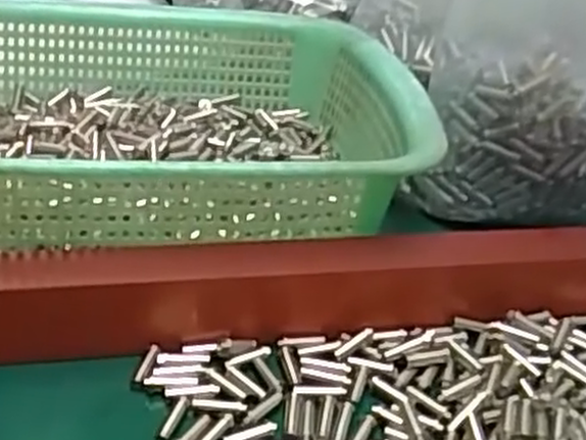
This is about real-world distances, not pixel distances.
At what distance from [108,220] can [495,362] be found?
175mm

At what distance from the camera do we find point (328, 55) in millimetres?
523

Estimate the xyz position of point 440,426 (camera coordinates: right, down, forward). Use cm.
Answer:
(5.6, 7.8, 31.8)

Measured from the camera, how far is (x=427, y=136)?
1.257 feet

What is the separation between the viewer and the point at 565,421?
0.313 meters

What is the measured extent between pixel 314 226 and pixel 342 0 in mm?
259

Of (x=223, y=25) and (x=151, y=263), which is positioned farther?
(x=223, y=25)

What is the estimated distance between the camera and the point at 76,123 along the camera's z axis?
437 millimetres

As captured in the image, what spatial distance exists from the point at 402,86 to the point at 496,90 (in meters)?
0.052

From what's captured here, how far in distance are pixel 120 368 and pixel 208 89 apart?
246 mm

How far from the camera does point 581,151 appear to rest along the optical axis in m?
0.406

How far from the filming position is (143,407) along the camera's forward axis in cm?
32.3

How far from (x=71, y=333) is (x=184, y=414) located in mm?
61

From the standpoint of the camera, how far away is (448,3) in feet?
1.648

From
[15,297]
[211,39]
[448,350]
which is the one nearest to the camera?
[15,297]

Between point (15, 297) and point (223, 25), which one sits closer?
point (15, 297)

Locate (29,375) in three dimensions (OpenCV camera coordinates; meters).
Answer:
(-0.107, 0.062, 0.331)

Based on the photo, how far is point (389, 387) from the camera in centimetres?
33.4

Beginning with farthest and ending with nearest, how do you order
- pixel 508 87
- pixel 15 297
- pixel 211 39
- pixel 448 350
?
pixel 211 39
pixel 508 87
pixel 448 350
pixel 15 297

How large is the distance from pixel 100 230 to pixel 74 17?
0.693 ft

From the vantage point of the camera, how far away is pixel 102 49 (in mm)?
507

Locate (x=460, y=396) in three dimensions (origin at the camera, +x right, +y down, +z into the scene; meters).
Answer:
(0.067, 0.069, 0.329)
